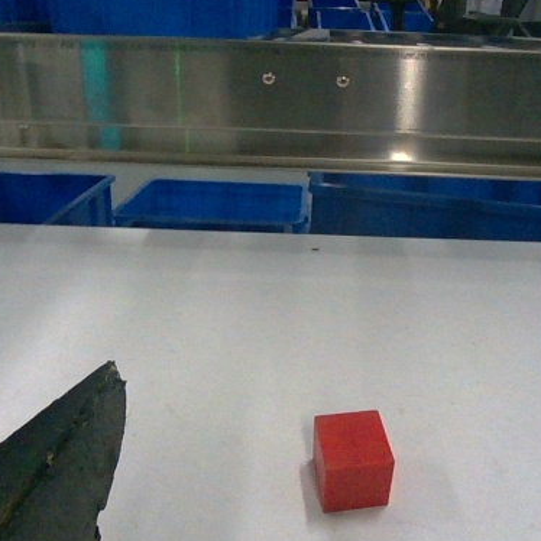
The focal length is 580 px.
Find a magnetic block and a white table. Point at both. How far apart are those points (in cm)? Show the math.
Magnetic block: pixel (355, 459), depth ≈ 28.5 cm
White table: pixel (533, 317), depth ≈ 45.6 cm
Gap across the image ≈ 16.1 cm
Depth gap = 45.6 − 28.5 = 17.1 cm
Total distance = √(gap across the image² + depth gap²) = √(16.1² + 17.1²) = 23.5 cm
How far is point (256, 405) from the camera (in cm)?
36.4
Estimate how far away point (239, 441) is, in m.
0.34
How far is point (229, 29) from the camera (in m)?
0.93
